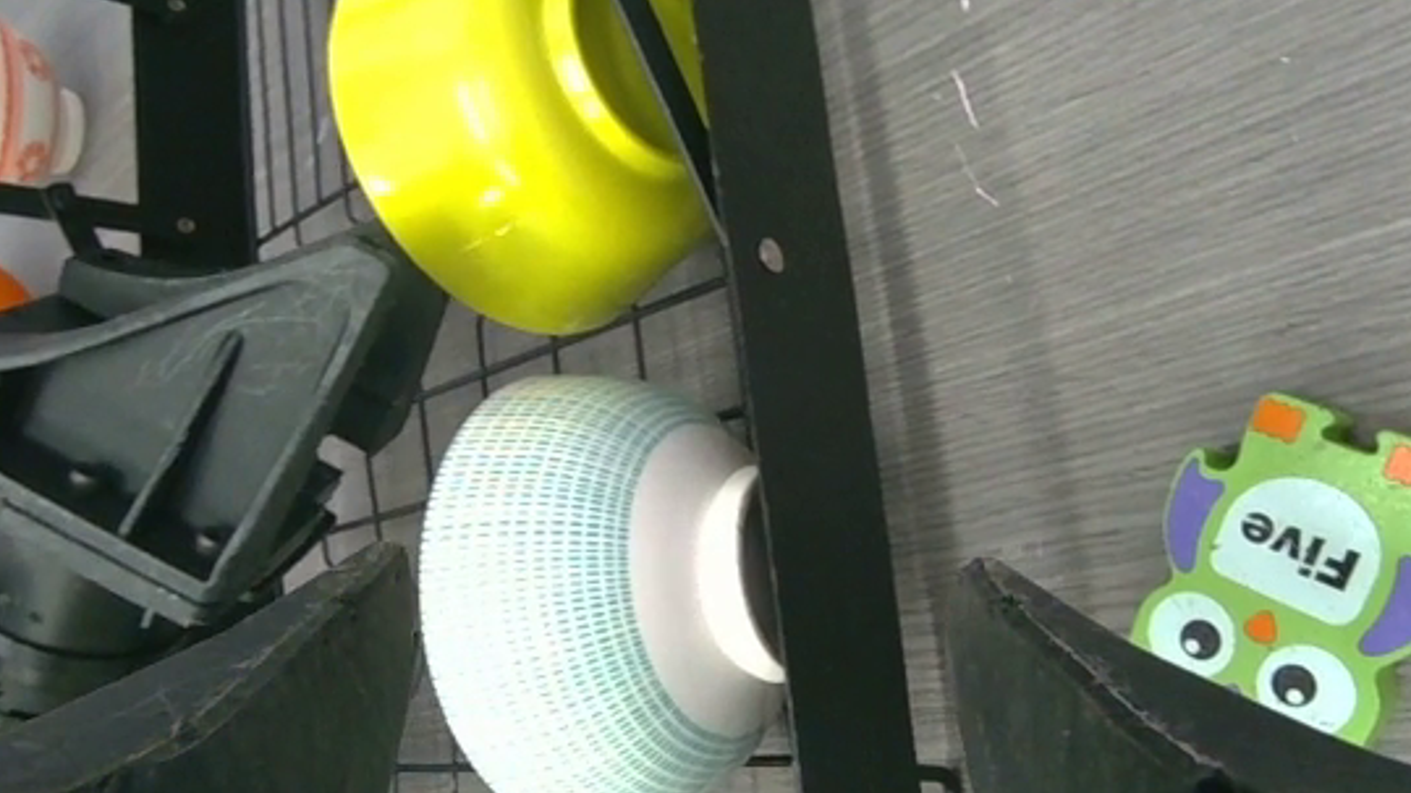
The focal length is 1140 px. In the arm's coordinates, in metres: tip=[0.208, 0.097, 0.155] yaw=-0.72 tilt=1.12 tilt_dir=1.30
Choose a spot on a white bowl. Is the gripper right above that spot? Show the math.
White bowl: pixel (603, 663)
Spot straight below the gripper: (1111, 553)
Error right in the picture ~ -0.063 m
Error up in the picture ~ -0.021 m
Picture right, in the arm's axes = (cos(yaw), sin(yaw)) = (cos(-0.72), sin(-0.72)) = (0.752, -0.659)
Picture up, in the arm's axes = (-sin(yaw), cos(yaw)) = (0.659, 0.752)
Move = error right * picture right + error up * picture up = -0.063 * (0.752, -0.659) + (-0.021) * (0.659, 0.752) = (-0.061, 0.026) m
Goal = tip + move = (0.208, 0.097) + (-0.061, 0.026) = (0.147, 0.123) m
Distance to move = sqrt((-0.061)**2 + 0.026**2) = 0.066 m
Lined up (within 0.02 m)? 0.066 >= 0.02, so no
